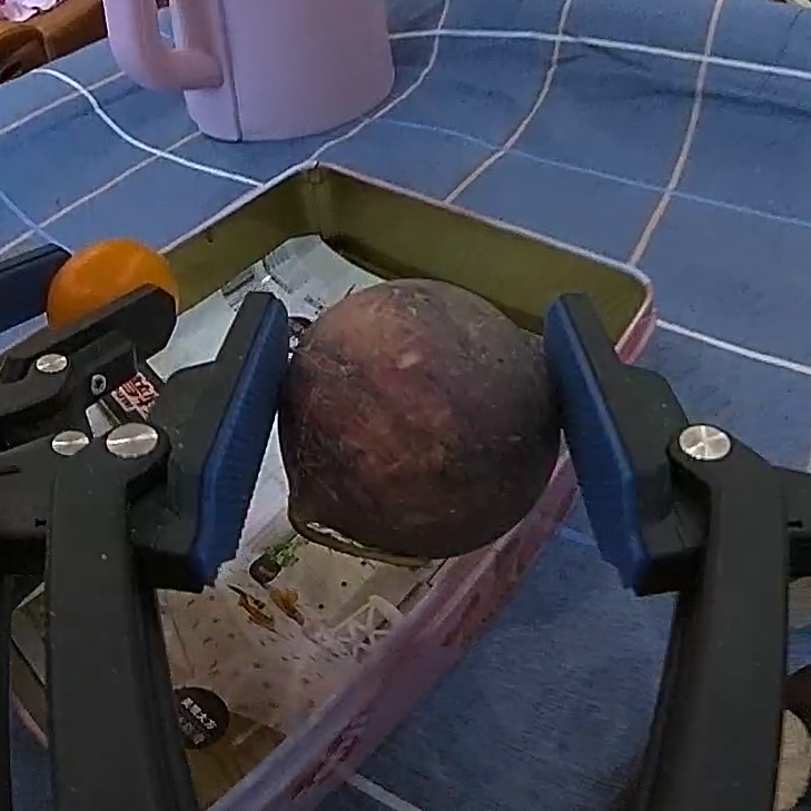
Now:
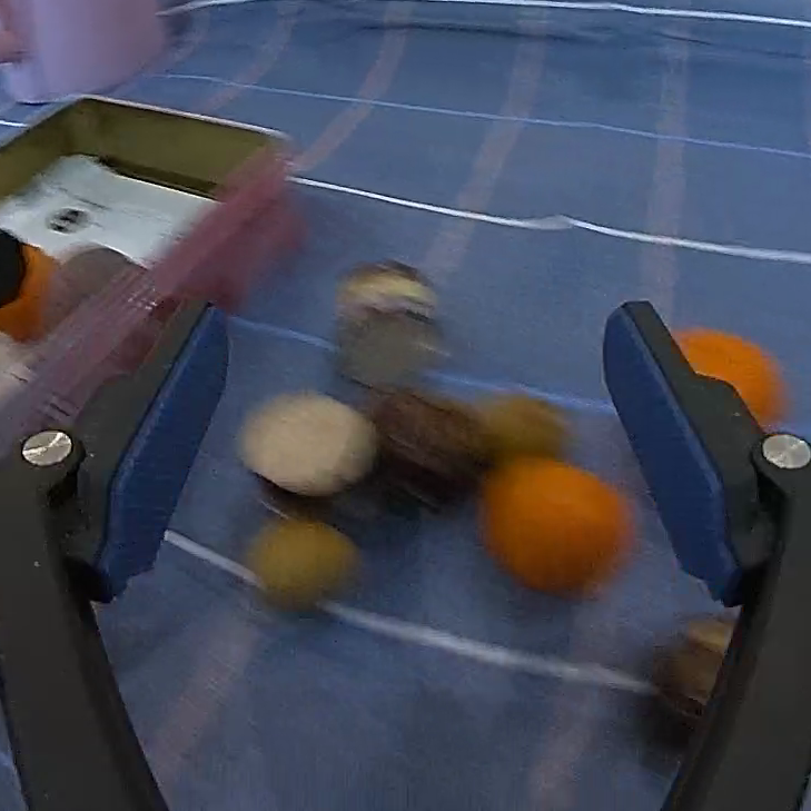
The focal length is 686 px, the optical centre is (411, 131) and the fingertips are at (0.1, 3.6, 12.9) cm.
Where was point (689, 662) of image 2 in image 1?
out of view
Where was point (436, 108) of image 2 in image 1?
[755, 211]
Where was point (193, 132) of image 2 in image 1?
[497, 244]
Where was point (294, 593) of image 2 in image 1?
out of view
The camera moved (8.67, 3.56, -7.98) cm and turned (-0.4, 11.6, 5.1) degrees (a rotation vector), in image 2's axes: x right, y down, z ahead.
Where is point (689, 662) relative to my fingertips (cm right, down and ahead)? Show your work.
Match in image 1: out of view, so can't triangulate
Depth by eye ≈ 11.2 cm
Right of the camera ≈ 6.4 cm
Down from the camera ≈ 12.2 cm
Offset = (right, down, depth) - fingertips = (6.4, 12.2, 11.2) - (0.1, 3.6, 12.9) = (6.3, 8.6, -1.7) cm
Would closing now pinch that exact spot? no
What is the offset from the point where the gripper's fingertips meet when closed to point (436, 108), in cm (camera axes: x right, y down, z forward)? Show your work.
Match in image 1: (755, 211)
Lens distortion: too large to triangulate
Depth by eye ≈ 39.2 cm
Right of the camera = (x - centre x) · depth / focal length = (436 - 411) · 39.2 / 686 = 1.4 cm
Down from the camera = (y - centre y) · depth / focal length = (108 - 131) · 39.2 / 686 = -1.3 cm
Offset = (right, down, depth) - fingertips = (1.4, -1.3, 39.2) - (0.1, 3.6, 12.9) = (1.3, -4.9, 26.3) cm
Would closing now pinch that exact spot? no
